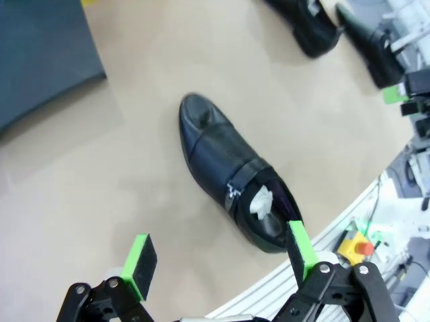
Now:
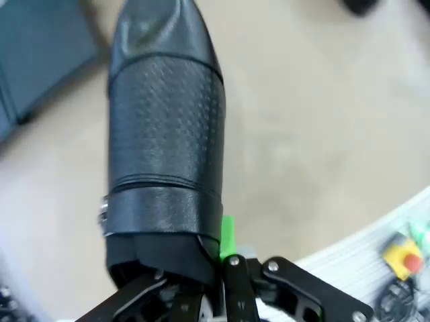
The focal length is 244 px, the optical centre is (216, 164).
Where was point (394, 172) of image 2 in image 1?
[345, 177]
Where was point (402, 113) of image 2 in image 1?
[345, 131]
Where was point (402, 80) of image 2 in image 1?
[343, 106]
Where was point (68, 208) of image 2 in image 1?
[48, 246]
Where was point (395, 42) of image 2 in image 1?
[336, 77]
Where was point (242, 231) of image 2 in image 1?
[239, 242]
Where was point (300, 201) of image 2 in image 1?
hidden
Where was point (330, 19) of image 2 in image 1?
[289, 60]
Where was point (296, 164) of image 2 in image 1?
hidden
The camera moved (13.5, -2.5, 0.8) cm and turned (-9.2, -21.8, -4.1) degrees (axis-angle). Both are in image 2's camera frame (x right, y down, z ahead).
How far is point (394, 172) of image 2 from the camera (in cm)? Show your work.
Match in image 1: (345, 177)
Lens distortion: too large to triangulate
Depth by eye ≈ 32.6 cm
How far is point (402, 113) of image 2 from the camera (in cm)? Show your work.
Match in image 1: (345, 131)
Lens distortion: too large to triangulate
Depth by eye ≈ 31.9 cm
